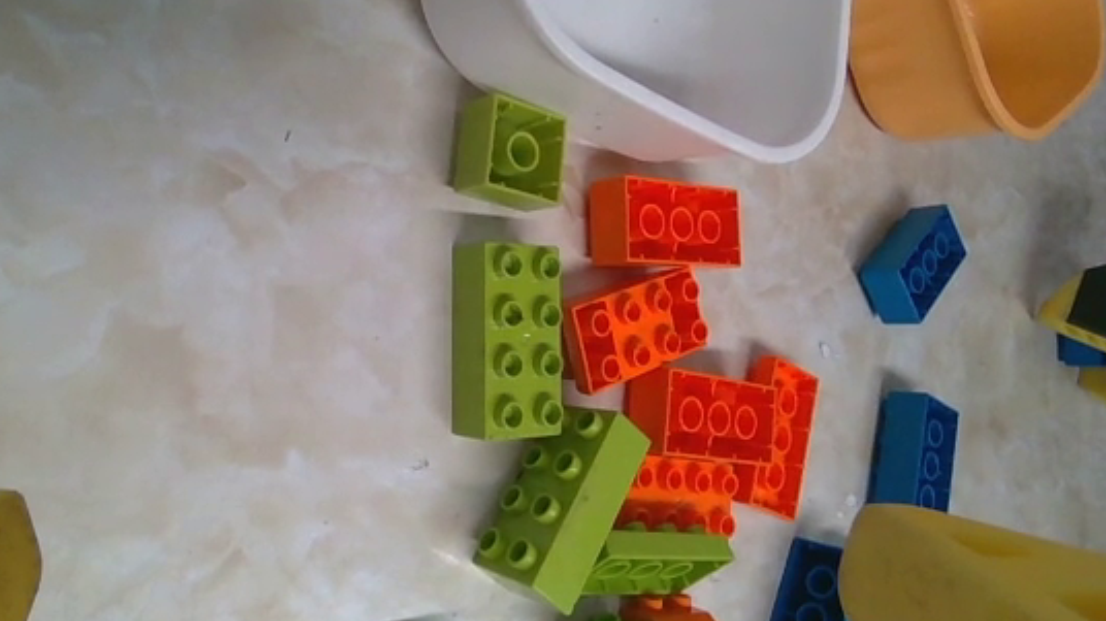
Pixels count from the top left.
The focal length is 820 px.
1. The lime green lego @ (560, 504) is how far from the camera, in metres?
0.258 m
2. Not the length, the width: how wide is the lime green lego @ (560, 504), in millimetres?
35 mm
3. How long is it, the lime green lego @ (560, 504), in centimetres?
6.3 cm
